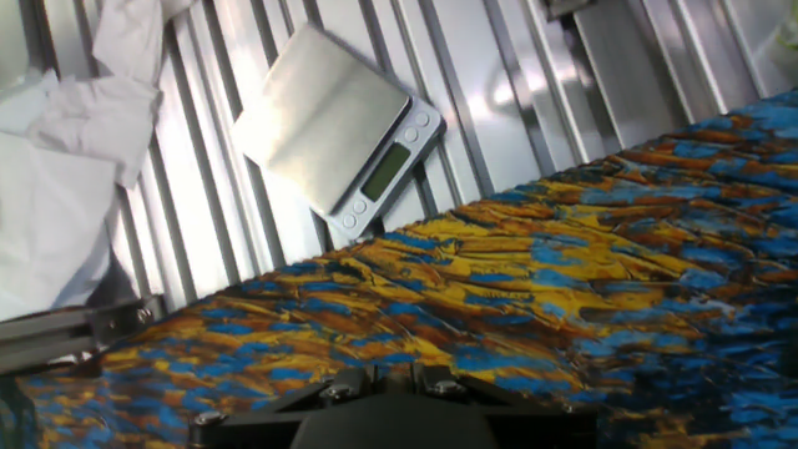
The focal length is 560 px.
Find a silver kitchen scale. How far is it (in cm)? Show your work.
Pixel: (337, 130)
Edge pixels: (295, 187), (375, 71)
Size in pixels = sqrt((375 - 295)^2 + (187 - 71)^2) = 141 px
Actual size: about 9.5 cm
Distance from the camera = focal length * actual size / size in pixels = 560 * 9.5 / 141 = 37.7 cm
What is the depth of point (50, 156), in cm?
45.7
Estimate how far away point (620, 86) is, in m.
0.34
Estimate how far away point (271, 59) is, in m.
0.41
